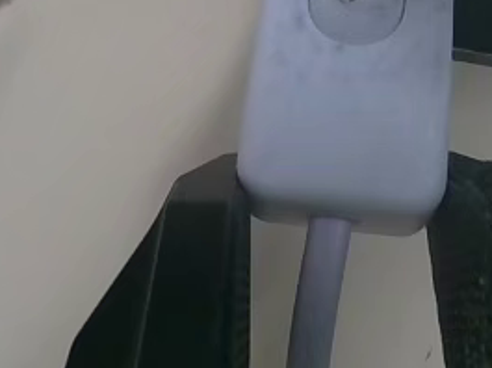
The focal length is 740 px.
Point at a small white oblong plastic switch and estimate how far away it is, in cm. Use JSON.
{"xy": [344, 142], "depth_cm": 8.3}
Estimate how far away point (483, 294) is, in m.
0.07
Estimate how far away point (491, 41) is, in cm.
13.6
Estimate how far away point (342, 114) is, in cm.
8.4
